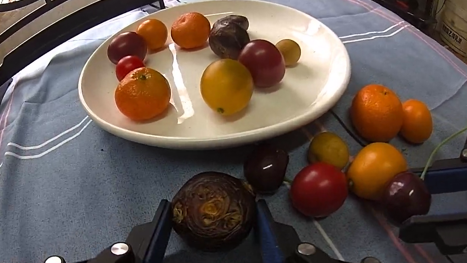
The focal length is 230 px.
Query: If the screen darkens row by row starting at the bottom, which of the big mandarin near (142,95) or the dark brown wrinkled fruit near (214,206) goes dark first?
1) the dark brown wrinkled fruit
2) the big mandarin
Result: 1
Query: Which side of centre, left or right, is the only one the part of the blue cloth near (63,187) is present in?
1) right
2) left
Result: 2
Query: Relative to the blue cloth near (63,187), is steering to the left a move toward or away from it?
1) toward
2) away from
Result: 1
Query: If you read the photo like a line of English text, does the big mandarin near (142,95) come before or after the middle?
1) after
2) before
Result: 2
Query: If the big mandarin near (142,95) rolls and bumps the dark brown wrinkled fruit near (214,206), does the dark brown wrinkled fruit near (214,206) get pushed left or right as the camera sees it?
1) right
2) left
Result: 1
